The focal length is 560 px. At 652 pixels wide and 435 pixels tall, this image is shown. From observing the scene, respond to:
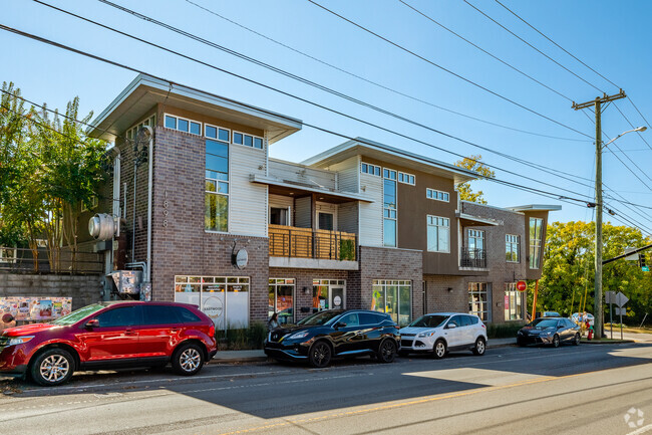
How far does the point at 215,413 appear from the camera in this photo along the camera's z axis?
852 centimetres

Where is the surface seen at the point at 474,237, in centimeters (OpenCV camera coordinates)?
(901, 121, 3356)

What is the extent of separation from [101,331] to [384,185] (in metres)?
16.9

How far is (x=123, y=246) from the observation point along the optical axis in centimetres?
1909

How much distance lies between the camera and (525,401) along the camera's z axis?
1016 cm

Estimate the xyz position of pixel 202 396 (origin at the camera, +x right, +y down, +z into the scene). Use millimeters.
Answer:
(-2234, 3219, 10008)

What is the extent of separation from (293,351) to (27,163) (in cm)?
1449

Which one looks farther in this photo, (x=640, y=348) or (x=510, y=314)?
(x=510, y=314)

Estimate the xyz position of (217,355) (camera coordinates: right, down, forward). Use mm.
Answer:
(-3177, 4011, 16203)

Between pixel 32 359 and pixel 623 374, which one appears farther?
pixel 623 374

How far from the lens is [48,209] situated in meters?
23.6

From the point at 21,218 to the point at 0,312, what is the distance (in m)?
8.16

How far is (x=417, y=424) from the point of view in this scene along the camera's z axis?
806 centimetres

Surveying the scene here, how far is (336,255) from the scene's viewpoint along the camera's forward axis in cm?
2373

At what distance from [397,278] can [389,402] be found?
1667 centimetres

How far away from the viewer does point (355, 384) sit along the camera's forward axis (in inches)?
471

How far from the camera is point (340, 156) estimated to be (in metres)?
25.1

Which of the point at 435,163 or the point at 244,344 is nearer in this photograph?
the point at 244,344

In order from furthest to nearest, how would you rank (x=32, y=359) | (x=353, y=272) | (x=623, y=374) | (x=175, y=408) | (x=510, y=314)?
(x=510, y=314) → (x=353, y=272) → (x=623, y=374) → (x=32, y=359) → (x=175, y=408)

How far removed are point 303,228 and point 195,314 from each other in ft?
33.0

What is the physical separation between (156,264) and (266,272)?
430 centimetres

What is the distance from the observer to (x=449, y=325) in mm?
19109

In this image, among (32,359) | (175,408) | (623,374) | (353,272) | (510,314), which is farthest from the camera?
(510,314)
